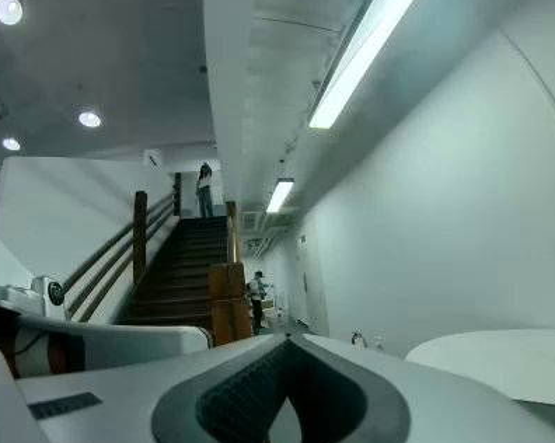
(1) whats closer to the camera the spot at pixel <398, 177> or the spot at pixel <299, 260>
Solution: The spot at pixel <398, 177>
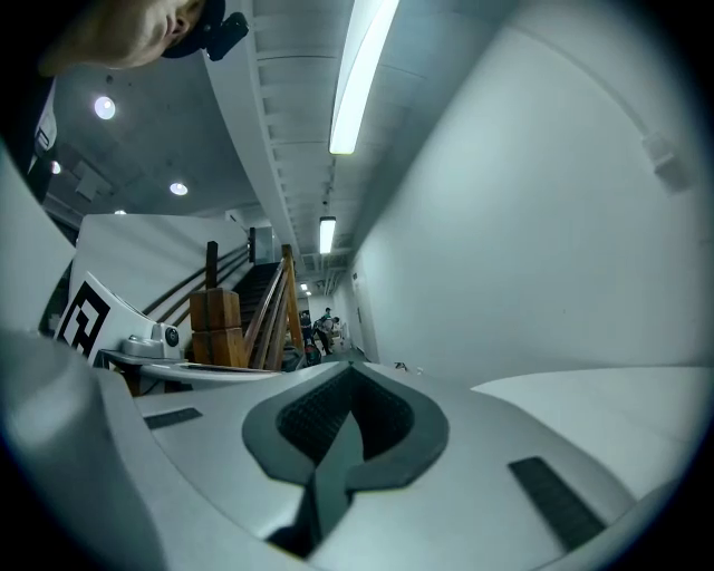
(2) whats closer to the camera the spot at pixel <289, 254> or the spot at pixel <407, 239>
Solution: The spot at pixel <407, 239>
